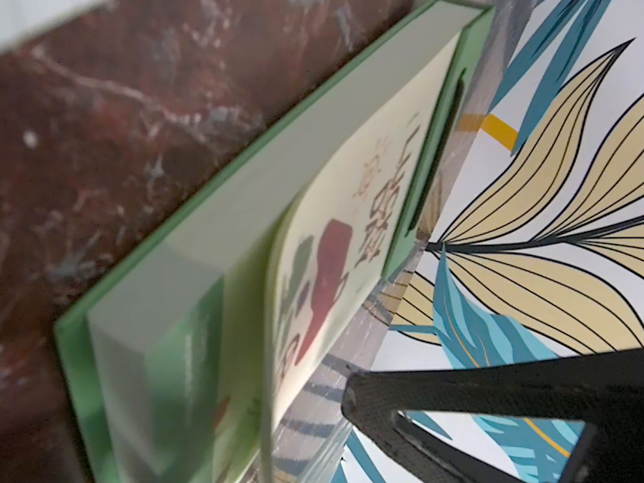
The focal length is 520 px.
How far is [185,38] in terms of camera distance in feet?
0.221

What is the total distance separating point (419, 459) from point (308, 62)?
117mm

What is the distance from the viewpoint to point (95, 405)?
77 millimetres

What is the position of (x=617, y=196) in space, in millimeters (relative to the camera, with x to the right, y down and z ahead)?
(249, -38, 543)

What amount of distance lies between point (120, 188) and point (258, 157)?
0.108 feet

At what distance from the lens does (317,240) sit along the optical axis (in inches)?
4.36

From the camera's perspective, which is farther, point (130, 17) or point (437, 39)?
point (437, 39)

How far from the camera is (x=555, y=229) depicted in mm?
559

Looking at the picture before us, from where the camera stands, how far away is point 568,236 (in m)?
0.557

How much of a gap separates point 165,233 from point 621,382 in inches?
4.76

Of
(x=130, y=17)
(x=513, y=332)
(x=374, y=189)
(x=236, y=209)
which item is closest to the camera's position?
(x=130, y=17)

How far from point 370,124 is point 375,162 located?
17 mm

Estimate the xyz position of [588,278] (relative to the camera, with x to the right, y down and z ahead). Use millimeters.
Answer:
(231, 30, 555)

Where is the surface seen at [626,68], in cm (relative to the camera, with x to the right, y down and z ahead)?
(25.3, -14.3, 53.3)

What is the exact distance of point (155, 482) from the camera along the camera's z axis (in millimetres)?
85

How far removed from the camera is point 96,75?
5.5 cm

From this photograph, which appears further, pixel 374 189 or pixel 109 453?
pixel 374 189

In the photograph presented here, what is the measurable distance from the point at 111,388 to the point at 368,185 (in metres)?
0.079

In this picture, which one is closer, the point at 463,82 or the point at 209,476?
the point at 209,476

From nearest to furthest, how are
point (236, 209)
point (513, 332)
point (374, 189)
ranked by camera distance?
point (236, 209) < point (374, 189) < point (513, 332)

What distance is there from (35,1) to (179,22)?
3.7 cm

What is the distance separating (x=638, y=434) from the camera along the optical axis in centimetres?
15.1

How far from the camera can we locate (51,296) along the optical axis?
0.205 ft
